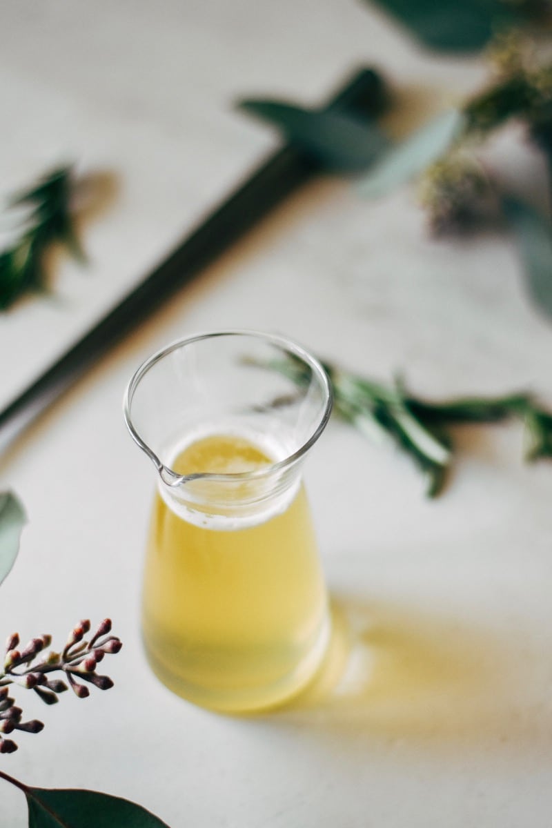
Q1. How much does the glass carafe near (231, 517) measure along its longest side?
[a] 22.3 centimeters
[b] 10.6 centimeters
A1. b

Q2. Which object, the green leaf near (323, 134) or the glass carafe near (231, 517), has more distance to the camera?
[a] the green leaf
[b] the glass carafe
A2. a

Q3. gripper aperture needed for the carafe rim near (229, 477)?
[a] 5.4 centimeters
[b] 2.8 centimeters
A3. a

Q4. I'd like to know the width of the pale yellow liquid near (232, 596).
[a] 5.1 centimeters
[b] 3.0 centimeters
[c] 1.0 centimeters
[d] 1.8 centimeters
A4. a

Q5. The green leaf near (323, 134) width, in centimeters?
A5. 2.0 centimeters

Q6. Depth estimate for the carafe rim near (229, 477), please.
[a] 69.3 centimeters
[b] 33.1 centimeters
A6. b

